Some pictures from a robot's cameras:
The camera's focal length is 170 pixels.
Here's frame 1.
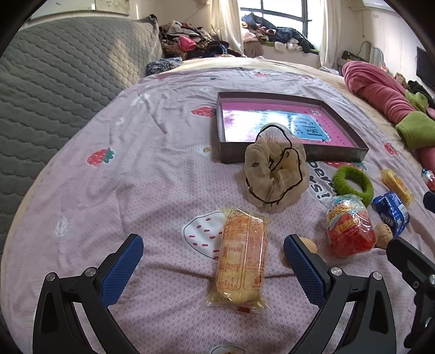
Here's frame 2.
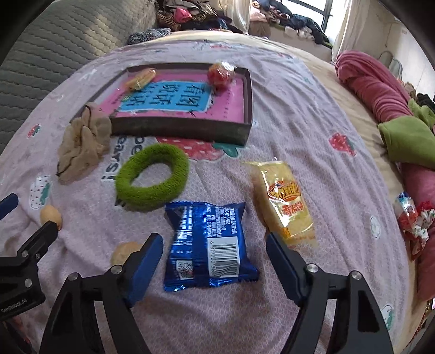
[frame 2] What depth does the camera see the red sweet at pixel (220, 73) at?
Roughly 24.0 centimetres from the viewpoint.
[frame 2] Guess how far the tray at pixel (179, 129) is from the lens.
Roughly 20.0 centimetres from the viewpoint.
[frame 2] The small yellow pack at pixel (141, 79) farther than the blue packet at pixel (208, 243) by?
About 15.0 centimetres.
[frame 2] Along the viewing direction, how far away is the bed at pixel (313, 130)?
It's about 23.6 centimetres away.
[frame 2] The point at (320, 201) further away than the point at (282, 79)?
No
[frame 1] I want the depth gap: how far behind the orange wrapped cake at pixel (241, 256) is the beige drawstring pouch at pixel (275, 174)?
Just about 6.6 centimetres.
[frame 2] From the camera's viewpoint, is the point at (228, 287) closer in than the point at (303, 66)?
Yes
